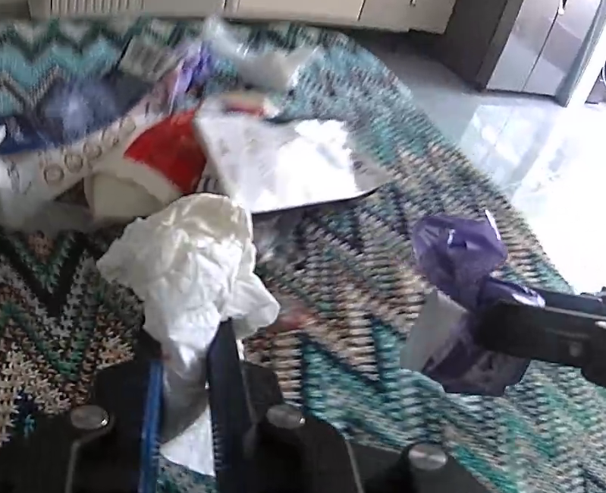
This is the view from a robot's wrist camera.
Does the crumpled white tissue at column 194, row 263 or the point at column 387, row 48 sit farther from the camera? the point at column 387, row 48
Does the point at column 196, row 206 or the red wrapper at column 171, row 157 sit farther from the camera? the red wrapper at column 171, row 157
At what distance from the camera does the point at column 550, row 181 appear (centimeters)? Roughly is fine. 164 cm
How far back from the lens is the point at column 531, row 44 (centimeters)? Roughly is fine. 193 cm
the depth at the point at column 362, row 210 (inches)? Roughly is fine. 12 in
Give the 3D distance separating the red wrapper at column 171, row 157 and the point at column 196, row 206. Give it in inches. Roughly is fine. 4 in
